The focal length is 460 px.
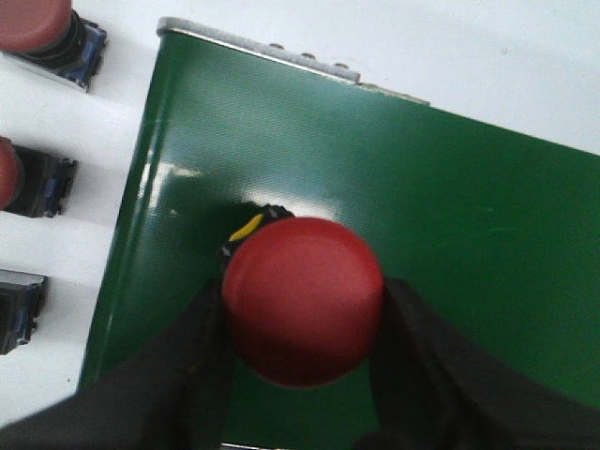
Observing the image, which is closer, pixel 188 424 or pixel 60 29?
pixel 188 424

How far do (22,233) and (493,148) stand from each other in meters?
0.226

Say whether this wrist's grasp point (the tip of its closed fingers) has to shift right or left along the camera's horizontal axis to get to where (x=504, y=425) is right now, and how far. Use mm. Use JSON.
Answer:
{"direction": "right", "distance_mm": 24}

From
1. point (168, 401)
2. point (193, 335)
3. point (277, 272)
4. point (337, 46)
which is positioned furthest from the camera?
point (337, 46)

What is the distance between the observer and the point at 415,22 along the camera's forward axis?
268 mm

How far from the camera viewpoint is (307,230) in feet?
0.356

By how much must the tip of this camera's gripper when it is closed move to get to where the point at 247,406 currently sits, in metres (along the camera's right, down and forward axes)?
(-0.021, 0.046, 0.067)

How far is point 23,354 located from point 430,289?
0.200 m

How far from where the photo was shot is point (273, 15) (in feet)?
0.826

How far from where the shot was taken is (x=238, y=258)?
10.8 centimetres

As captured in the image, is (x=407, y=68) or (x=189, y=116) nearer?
(x=189, y=116)

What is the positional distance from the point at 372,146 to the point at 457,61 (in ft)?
0.389

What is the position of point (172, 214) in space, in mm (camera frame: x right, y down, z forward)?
(-49, 3, 177)

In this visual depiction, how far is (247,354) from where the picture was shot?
10.4 cm

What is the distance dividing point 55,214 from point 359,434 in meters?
0.176

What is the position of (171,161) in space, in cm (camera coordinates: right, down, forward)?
(-4.9, -1.7, 17.6)

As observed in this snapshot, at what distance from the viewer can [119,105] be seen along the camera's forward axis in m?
0.236

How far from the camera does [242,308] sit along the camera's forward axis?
4.07 inches

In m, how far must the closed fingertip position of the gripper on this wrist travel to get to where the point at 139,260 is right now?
0.085

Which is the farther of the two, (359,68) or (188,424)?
(359,68)

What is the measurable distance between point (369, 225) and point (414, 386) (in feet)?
0.375

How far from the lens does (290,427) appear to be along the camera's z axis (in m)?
0.187

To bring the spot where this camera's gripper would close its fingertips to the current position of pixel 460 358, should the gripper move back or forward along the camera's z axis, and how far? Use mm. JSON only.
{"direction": "back", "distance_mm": 41}

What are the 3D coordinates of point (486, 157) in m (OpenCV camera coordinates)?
(0.080, -0.021, 0.201)

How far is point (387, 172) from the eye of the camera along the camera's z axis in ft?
0.633

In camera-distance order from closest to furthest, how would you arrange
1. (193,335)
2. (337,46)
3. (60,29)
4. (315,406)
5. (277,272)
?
1. (193,335)
2. (277,272)
3. (60,29)
4. (315,406)
5. (337,46)

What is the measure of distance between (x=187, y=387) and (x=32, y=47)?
149 millimetres
